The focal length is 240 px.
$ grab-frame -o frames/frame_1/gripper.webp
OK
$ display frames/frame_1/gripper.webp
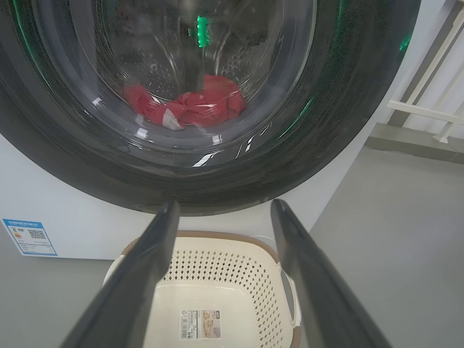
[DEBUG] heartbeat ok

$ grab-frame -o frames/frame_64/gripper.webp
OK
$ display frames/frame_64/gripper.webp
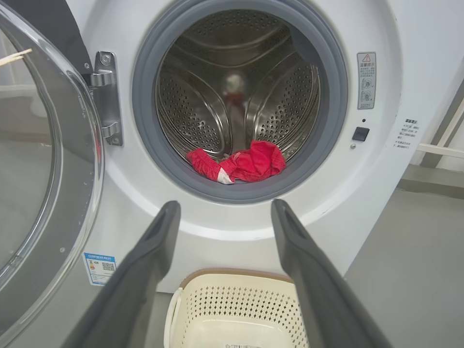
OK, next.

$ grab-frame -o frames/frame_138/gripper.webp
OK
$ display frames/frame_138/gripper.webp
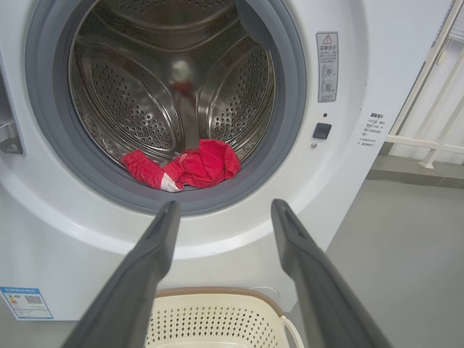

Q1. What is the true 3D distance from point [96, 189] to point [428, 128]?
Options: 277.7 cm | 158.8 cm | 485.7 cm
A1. 158.8 cm

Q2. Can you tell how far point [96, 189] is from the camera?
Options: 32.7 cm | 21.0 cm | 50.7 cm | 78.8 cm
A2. 32.7 cm

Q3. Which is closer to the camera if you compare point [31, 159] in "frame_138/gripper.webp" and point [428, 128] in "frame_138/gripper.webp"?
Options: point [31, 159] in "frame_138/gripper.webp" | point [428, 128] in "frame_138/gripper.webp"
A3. point [31, 159] in "frame_138/gripper.webp"

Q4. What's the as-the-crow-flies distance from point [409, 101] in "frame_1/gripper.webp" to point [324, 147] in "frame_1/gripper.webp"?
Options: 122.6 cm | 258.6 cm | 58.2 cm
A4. 122.6 cm

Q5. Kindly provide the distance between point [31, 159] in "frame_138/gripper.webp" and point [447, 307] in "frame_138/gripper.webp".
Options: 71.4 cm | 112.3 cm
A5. 112.3 cm

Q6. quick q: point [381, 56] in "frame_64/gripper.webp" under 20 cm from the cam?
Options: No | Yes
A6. No

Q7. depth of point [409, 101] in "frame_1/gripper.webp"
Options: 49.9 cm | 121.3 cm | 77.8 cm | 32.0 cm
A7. 121.3 cm

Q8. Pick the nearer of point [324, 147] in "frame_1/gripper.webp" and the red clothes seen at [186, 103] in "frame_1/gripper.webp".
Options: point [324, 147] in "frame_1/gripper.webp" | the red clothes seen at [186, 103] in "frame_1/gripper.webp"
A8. point [324, 147] in "frame_1/gripper.webp"

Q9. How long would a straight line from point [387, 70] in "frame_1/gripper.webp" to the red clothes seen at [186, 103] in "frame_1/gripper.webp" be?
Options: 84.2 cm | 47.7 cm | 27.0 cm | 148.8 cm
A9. 27.0 cm

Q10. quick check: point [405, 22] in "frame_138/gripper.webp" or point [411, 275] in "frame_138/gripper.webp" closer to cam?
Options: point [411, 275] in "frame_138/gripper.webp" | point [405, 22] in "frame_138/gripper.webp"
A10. point [405, 22] in "frame_138/gripper.webp"

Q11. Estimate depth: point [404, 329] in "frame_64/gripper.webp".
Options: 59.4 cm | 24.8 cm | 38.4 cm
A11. 59.4 cm

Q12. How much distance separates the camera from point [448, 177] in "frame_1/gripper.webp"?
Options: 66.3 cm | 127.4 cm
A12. 127.4 cm

